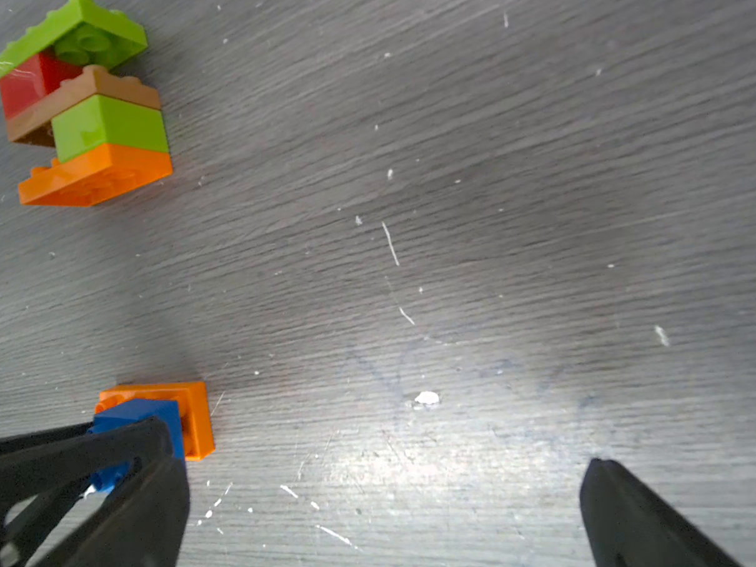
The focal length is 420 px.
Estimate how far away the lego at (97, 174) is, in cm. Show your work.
Actual size ≈ 7.1 cm
Edges: (20, 199), (166, 153)
Size in the image = √((166 - 20)² + (199 - 153)²) = 153 px
Distance = focal length · actual size / size in the image = 420 · 7.1 / 153 = 19.5 cm
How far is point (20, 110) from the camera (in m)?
0.19
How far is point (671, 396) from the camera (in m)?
0.13
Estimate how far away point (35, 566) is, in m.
0.07
